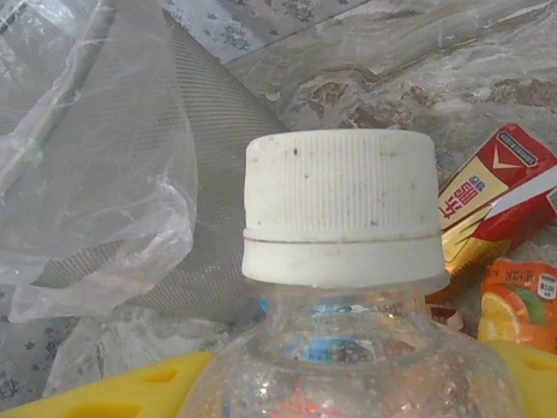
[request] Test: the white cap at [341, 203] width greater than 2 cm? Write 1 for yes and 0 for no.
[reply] 1
